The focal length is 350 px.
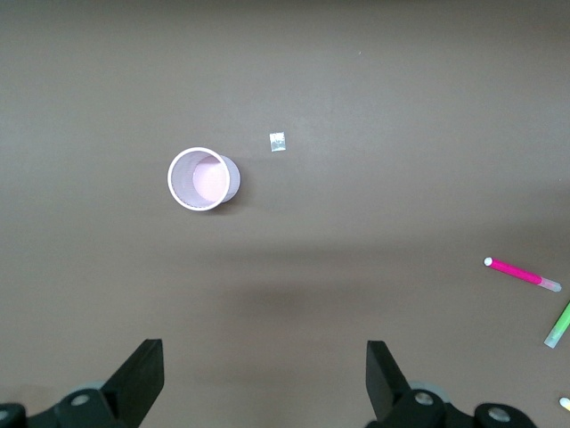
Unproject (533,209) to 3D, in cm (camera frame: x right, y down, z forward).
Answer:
(40.7, -1.3, 56.8)

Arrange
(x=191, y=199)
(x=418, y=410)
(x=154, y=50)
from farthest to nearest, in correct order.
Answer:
(x=154, y=50) > (x=191, y=199) > (x=418, y=410)

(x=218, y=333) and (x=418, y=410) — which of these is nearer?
(x=418, y=410)

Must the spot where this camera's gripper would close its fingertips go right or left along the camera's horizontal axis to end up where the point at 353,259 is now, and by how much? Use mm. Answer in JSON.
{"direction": "right", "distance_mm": 122}

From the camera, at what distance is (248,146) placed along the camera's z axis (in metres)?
0.580

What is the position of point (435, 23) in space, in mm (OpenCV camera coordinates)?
(234, -308, 543)

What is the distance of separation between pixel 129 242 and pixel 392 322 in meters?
0.483

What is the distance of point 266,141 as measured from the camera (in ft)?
1.894

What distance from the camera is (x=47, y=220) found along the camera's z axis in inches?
24.08

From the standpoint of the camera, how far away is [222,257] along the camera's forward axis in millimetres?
603

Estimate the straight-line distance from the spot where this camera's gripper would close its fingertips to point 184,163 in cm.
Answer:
41.4

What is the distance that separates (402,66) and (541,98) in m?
0.229

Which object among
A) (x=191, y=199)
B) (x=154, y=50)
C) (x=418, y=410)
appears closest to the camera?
(x=418, y=410)

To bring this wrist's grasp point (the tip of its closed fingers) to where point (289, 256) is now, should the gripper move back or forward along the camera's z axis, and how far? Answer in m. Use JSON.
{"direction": "forward", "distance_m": 0.433}

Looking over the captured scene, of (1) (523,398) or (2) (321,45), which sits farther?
(1) (523,398)

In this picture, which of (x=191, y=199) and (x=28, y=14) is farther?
(x=28, y=14)

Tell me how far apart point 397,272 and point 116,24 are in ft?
2.064

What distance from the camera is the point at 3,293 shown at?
2.071 feet

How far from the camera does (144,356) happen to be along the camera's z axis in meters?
0.132

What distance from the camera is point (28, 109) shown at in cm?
59.1

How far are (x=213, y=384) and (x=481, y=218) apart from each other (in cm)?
55.6

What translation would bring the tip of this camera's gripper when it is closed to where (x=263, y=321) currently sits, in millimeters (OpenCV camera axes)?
(-33, 121, 448)

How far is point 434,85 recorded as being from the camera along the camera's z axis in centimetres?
55.3

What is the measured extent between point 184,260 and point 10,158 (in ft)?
1.167

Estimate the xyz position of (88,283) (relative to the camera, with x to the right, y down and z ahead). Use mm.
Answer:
(-361, 120, 621)

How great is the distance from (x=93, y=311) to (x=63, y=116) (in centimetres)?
35.0

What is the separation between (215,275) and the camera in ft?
1.995
